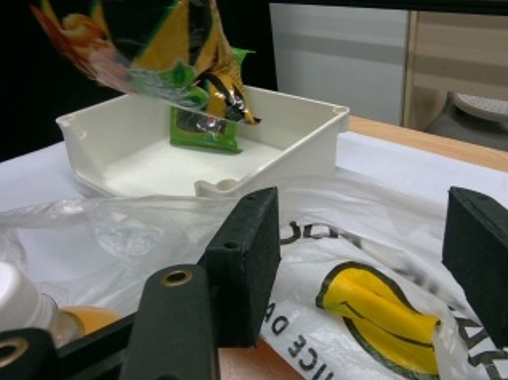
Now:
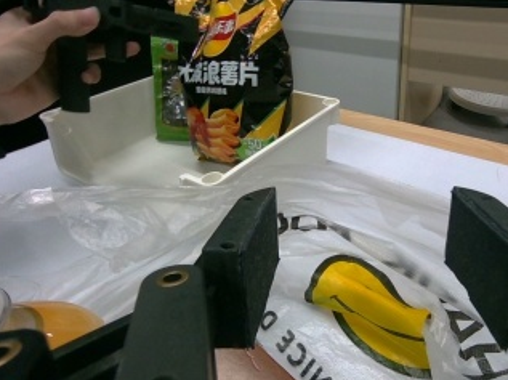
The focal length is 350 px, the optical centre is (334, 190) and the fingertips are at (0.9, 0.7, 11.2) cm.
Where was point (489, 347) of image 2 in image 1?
[497, 353]
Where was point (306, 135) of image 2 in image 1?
[317, 143]
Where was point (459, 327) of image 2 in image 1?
[467, 334]
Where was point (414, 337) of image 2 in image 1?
[424, 343]
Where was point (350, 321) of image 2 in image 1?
[360, 327]
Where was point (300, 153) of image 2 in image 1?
[311, 162]
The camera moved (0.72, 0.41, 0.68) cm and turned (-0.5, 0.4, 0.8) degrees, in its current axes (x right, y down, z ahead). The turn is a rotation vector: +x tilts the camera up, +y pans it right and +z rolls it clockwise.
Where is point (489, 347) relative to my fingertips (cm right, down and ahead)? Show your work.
Match in image 1: (497, 353)
Lens distortion: small
With the camera's turn undone = (497, 353) rotated by (0.5, -0.4, -0.8) degrees = (496, 347)
Parallax in x = 496 - 489 = 7 px, too small to triangulate
Estimated depth: about 18.7 cm
Right of the camera: about 8.4 cm
Down from the camera: about 8.5 cm
From the fingertips = (right, down, depth) - fingertips = (8.4, 8.5, 18.7) - (0.9, 0.7, 11.2) = (7.5, 7.8, 7.5) cm
If I closed now, would that point be between the fingertips? no
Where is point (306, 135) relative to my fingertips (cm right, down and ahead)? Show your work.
Match in image 1: (317, 143)
Lens distortion: small
With the camera's turn undone = (317, 143) rotated by (0.5, -0.4, -0.8) degrees = (314, 140)
Parallax in x = 314 - 306 = 8 px, too small to triangulate
Estimated depth: about 35.3 cm
Right of the camera = (x - centre x) * depth / focal length = (306 - 334) * 35.3 / 350 = -2.8 cm
Down from the camera = (y - centre y) * depth / focal length = (135 - 190) * 35.3 / 350 = -5.5 cm
From the fingertips = (right, down, depth) - fingertips = (-2.8, -5.5, 35.3) - (0.9, 0.7, 11.2) = (-3.7, -6.2, 24.1) cm
If I closed now, would that point be between the fingertips? no
